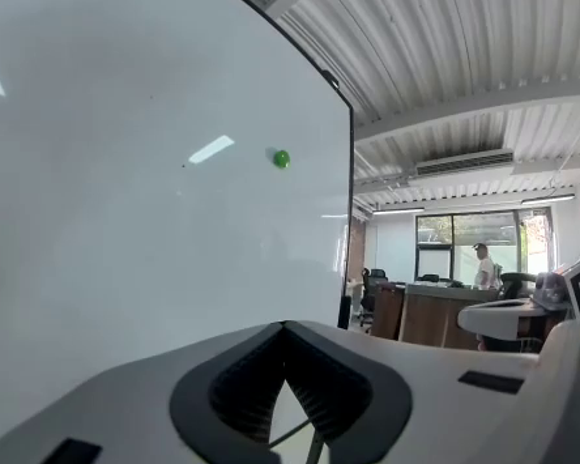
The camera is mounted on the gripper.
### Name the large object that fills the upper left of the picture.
A whiteboard

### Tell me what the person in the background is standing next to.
A desk or counter, near the windows

### Where along the depth axis is the magnet at (281,158), counting from the camera, in inches?
12.7

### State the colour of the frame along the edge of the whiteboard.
The whiteboard's frame is black.

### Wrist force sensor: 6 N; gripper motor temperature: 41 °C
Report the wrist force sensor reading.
The wrist force sensor reads 6 N.

